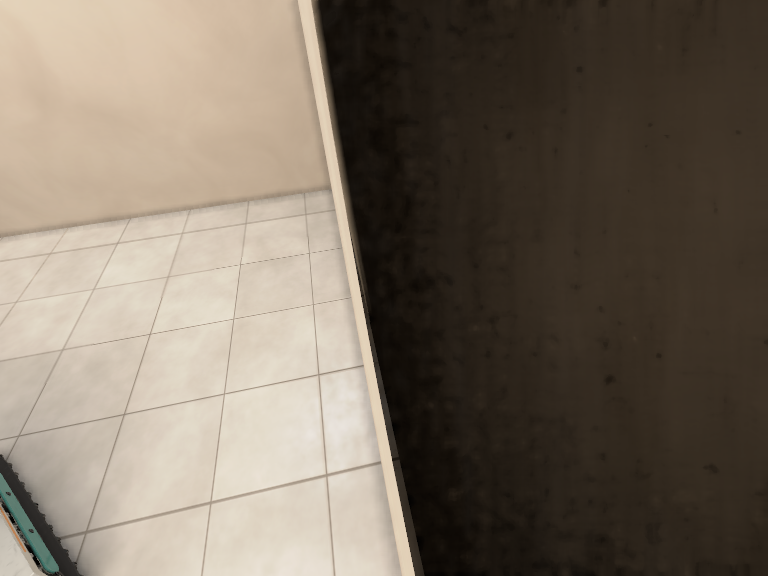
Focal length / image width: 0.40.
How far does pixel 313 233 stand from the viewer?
1.557 metres

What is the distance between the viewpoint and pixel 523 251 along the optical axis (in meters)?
0.094

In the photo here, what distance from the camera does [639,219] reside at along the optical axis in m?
0.056

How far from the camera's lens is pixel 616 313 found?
2.54 inches

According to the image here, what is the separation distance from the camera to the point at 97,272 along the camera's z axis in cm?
143.8

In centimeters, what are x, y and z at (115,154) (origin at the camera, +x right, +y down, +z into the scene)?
(-120.4, -59.9, 146.6)

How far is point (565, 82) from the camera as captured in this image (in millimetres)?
67

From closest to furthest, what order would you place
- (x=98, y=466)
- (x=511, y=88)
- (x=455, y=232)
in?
(x=511, y=88) → (x=455, y=232) → (x=98, y=466)

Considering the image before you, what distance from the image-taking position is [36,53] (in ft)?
3.861

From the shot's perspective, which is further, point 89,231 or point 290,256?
point 89,231

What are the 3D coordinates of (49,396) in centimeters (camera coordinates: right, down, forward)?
(-108.4, 35.2, 106.0)

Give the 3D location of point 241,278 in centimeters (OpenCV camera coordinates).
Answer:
(-60.1, -4.0, 137.8)

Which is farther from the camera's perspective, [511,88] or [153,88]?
[153,88]

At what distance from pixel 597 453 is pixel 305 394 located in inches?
40.97

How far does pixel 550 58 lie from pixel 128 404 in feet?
4.409

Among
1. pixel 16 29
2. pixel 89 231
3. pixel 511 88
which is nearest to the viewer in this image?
pixel 511 88

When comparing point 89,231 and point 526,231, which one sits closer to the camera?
point 526,231

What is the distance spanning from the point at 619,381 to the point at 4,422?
1.591m

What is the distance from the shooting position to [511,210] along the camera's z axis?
96 mm

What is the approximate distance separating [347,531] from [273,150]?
1558mm

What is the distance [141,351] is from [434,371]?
1293 millimetres

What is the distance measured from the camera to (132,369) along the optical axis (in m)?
1.113

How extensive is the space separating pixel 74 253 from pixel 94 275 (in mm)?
238
